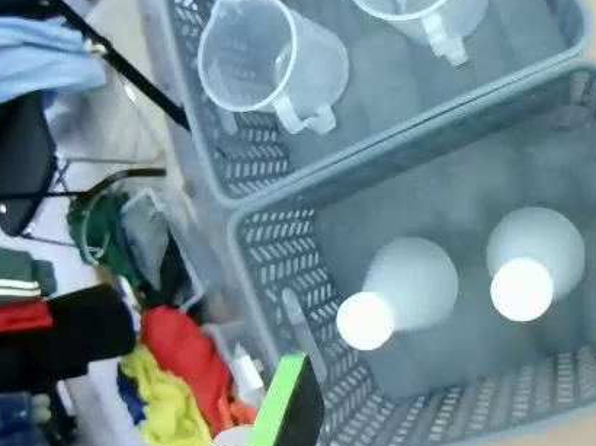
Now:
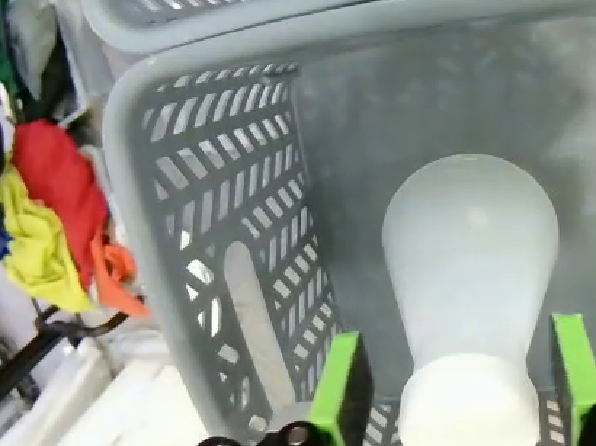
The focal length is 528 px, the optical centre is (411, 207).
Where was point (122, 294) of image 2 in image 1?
hidden
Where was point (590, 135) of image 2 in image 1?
[461, 214]
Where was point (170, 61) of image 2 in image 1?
[250, 206]
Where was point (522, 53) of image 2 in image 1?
[415, 182]
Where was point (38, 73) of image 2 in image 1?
[156, 268]
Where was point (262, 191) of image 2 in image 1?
[302, 269]
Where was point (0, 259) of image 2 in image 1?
[136, 424]
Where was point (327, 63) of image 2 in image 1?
[328, 209]
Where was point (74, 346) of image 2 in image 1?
out of view
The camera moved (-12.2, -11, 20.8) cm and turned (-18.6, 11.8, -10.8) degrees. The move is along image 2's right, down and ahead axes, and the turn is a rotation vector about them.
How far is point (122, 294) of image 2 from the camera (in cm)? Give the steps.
In image 1: hidden, so can't triangulate
Depth by eye: about 116.7 cm
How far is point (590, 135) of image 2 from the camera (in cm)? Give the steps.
In image 1: (461, 214)
Lens distortion: too large to triangulate
Depth by eye: about 23.6 cm
